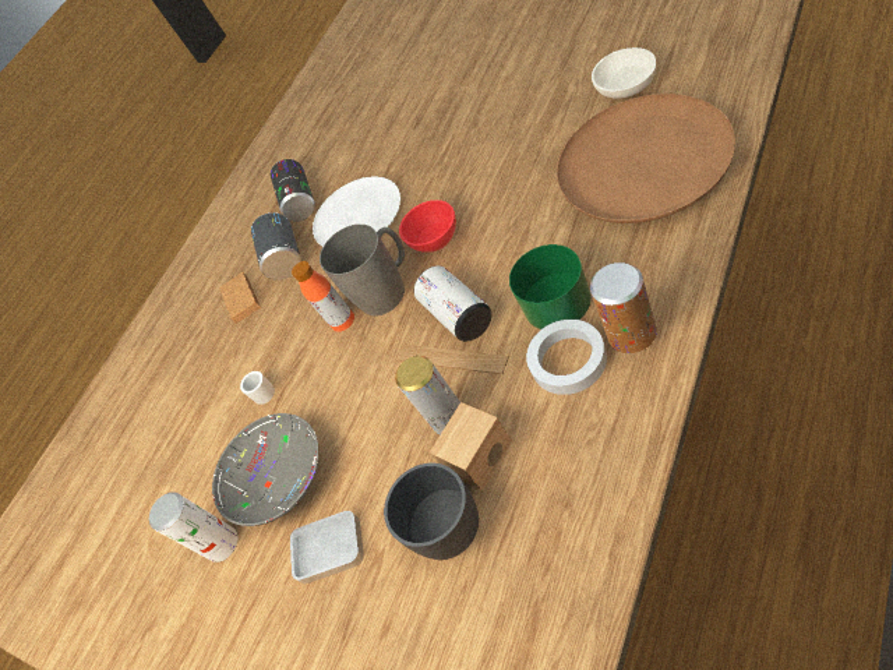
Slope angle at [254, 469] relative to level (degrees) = 29
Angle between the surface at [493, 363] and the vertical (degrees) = 89
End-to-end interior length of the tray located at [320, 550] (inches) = 3.6
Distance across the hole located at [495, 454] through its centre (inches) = 1.3
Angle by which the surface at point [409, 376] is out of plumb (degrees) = 90
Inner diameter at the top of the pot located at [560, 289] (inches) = 4.0
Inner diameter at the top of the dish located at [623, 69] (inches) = 4.1
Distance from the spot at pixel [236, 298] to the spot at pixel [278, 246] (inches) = 5.1
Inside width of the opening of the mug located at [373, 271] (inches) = 3.8
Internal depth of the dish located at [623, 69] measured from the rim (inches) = 1.0
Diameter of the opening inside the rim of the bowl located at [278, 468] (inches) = 6.6
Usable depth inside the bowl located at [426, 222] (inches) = 1.4
